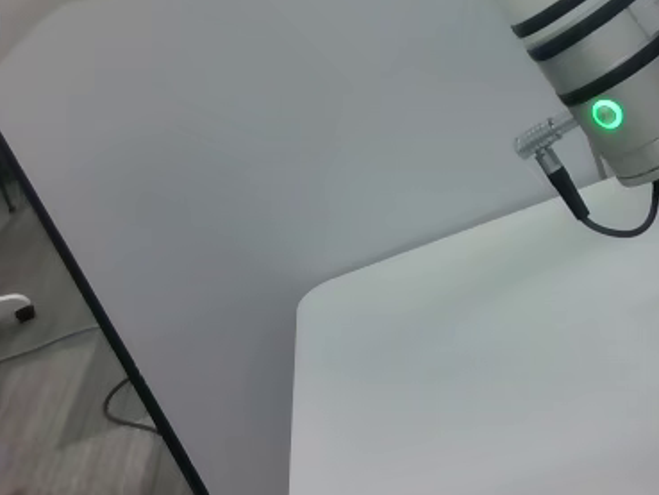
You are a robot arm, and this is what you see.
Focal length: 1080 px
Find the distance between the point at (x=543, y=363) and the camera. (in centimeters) Close to 61.9 centimeters.
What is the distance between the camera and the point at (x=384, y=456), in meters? 0.608 meters.
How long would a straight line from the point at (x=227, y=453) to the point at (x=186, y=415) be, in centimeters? 4.9 centimeters or so.
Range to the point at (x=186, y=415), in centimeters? That's 88.0 centimeters.
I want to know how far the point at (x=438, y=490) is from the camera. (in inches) Roughly 22.3 inches.
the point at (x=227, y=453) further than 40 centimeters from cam yep
